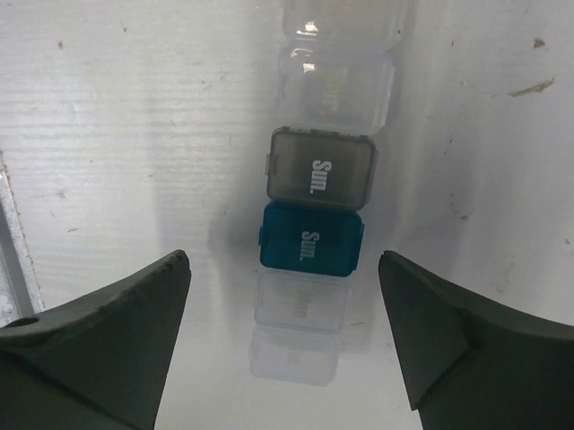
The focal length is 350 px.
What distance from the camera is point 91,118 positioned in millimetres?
152

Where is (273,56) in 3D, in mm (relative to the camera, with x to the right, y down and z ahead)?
(-6, -65, 140)

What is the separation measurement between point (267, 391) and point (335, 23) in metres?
0.184

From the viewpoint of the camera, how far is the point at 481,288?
16.5 cm

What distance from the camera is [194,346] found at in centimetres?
18.7

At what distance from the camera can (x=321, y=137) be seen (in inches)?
5.00

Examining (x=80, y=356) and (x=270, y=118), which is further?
(x=270, y=118)

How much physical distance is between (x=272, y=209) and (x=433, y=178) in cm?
7.2

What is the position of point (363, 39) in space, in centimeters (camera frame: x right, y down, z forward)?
(2.9, -6.9, 13.5)

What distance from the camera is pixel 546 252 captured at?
0.515ft

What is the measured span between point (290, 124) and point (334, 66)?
0.028 m

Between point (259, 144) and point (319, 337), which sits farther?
point (319, 337)

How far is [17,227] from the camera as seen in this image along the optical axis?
174 millimetres

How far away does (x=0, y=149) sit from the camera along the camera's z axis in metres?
0.160

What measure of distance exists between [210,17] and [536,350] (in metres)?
0.148

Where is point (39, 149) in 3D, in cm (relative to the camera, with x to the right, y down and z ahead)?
(-11.4, -3.1, 15.9)

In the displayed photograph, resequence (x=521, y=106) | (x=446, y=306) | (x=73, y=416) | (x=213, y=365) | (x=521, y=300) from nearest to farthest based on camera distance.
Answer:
(x=73, y=416), (x=446, y=306), (x=521, y=106), (x=521, y=300), (x=213, y=365)

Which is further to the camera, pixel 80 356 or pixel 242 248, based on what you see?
pixel 242 248

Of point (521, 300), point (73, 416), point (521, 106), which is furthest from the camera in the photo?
point (521, 300)

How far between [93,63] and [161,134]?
40 mm

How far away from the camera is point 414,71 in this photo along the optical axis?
0.138 m

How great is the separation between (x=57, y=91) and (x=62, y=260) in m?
0.082

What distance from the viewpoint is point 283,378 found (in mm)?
187
